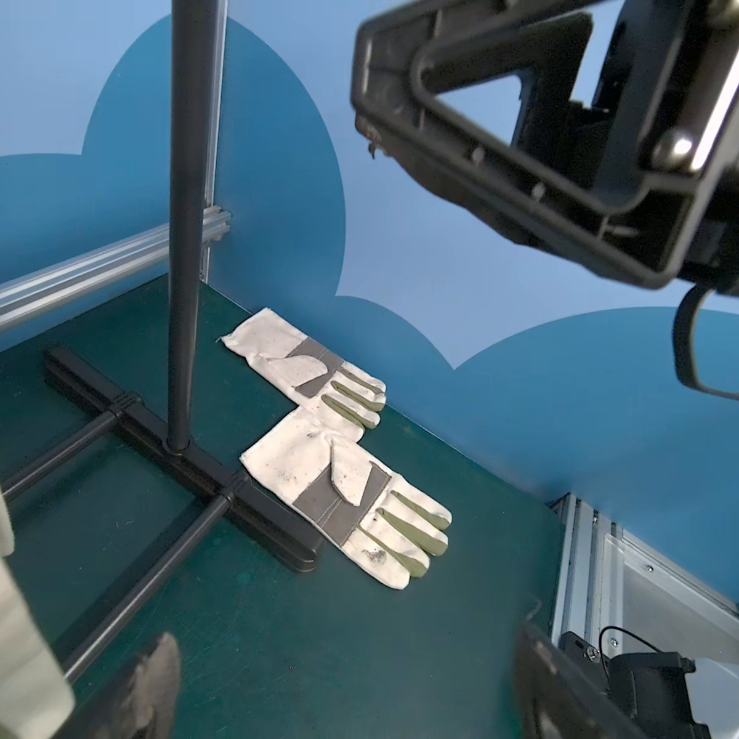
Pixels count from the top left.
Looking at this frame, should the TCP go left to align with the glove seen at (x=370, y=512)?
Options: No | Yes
No
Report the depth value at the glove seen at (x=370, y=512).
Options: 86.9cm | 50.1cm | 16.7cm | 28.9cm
50.1cm
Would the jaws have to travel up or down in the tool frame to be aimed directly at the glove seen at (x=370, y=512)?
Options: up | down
down
